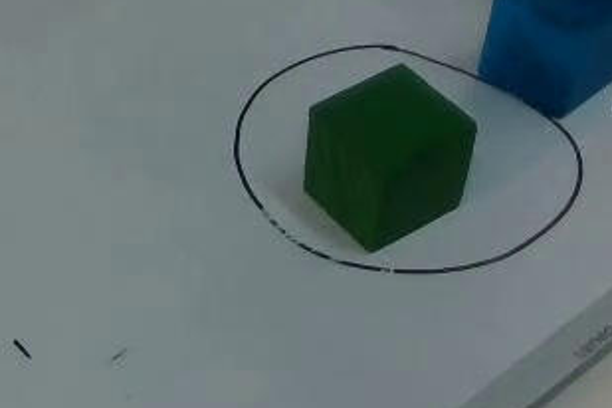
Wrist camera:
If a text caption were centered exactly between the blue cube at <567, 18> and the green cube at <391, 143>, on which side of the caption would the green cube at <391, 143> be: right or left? left
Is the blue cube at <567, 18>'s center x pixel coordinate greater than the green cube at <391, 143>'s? yes
